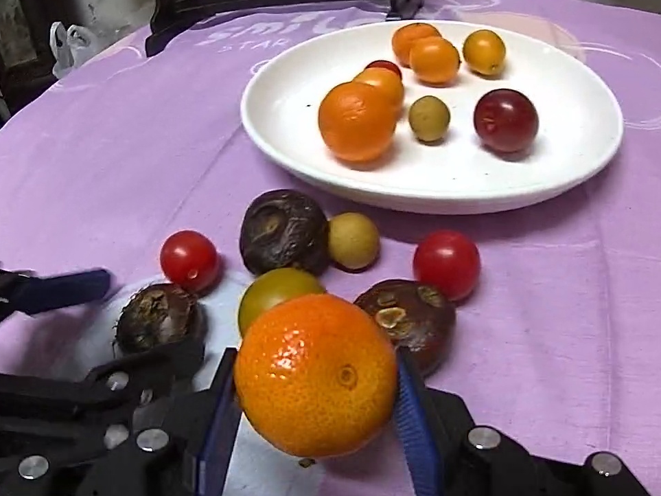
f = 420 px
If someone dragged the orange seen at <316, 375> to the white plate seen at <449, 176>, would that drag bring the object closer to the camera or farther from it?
farther
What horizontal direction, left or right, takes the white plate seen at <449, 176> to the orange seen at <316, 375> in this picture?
left
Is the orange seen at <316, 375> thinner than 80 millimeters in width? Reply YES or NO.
YES.
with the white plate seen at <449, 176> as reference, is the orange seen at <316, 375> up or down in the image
down
